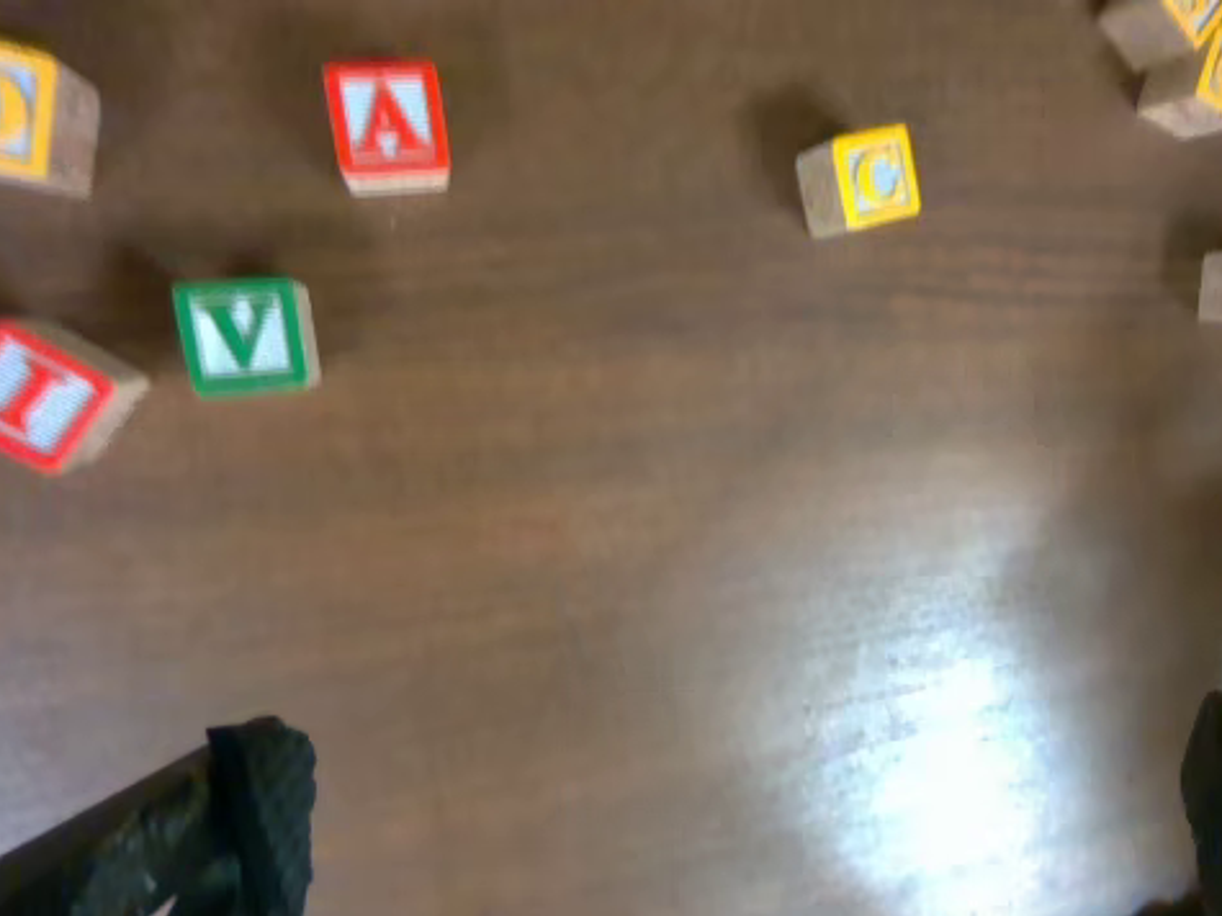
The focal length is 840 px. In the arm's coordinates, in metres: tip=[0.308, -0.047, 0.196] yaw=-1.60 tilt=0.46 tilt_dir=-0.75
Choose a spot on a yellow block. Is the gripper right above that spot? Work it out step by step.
Yellow block: pixel (870, 153)
Spot straight below the gripper: (531, 494)
Error right in the image ≈ 0.111 m
Error up in the image ≈ 0.118 m
Image right, in the arm's axes = (cos(yaw), sin(yaw)) = (cos(-1.60), sin(-1.60)) = (-0.029, -1.000)
Image up, in the arm's axes = (-sin(yaw), cos(yaw)) = (1.000, -0.029)
Move = error right * image right + error up * image up = 0.111 * (-0.029, -1.000) + 0.118 * (1.000, -0.029) = (0.115, -0.114) m
New position = tip + move = (0.308, -0.047) + (0.115, -0.114) = (0.423, -0.161) m
Length of the move = sqrt(0.115^2 + (-0.114)^2) = 0.162 m
Lined up (within 0.02 m)? 0.162 >= 0.02, so no
